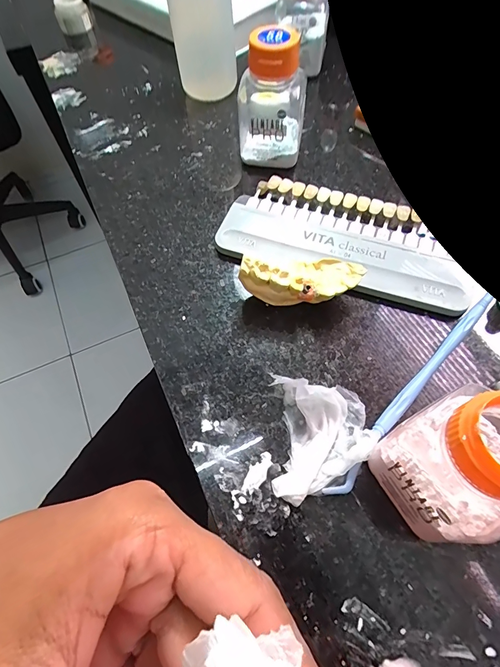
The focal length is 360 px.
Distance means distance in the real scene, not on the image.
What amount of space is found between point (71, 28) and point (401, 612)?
1.731 feet

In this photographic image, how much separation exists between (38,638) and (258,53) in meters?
0.27

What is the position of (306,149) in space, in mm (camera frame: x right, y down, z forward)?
(42, -137, 268)

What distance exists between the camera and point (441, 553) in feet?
0.47

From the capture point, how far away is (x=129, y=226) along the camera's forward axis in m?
0.23

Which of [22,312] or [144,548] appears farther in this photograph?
[22,312]

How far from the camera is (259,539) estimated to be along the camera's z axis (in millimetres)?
147

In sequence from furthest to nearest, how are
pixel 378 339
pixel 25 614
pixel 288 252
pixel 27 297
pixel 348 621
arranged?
pixel 27 297, pixel 288 252, pixel 378 339, pixel 348 621, pixel 25 614

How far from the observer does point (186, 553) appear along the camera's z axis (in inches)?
3.98

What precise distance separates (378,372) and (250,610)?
0.392ft

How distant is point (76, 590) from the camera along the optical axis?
0.09 meters

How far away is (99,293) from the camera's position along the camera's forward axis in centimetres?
115.2

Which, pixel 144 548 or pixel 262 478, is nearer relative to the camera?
pixel 144 548

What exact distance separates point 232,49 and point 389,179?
0.17 meters

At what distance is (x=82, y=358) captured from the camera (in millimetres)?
1075

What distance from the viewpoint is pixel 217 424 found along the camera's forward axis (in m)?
0.17

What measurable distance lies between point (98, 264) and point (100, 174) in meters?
1.03

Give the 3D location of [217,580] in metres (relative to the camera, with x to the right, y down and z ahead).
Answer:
(-0.009, 0.068, 0.099)

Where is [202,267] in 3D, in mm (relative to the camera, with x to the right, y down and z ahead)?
(-28, -39, 216)

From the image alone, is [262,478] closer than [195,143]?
Yes

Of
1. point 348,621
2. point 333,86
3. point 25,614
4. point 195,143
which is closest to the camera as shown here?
point 25,614

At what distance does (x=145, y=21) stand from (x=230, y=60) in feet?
0.84

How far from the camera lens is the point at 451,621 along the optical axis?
13.3 centimetres
